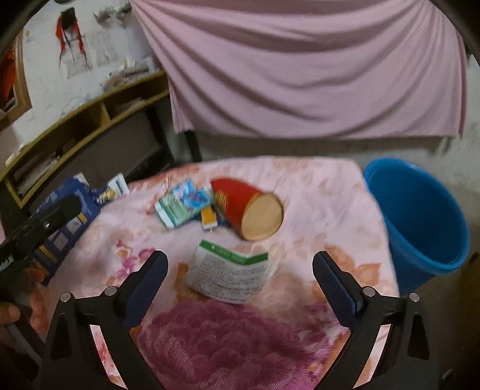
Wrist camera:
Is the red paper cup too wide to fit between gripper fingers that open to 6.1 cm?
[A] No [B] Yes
A
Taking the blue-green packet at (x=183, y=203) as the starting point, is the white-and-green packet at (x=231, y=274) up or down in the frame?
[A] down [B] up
A
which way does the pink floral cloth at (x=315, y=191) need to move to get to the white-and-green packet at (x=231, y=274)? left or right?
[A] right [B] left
B
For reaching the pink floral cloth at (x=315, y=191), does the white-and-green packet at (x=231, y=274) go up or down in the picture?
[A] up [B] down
A
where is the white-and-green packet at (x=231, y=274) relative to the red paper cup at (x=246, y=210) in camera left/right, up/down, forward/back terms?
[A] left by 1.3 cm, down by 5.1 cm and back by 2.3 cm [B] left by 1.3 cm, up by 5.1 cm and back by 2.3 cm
A
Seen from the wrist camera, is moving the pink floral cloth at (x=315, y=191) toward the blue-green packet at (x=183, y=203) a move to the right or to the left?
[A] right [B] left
B
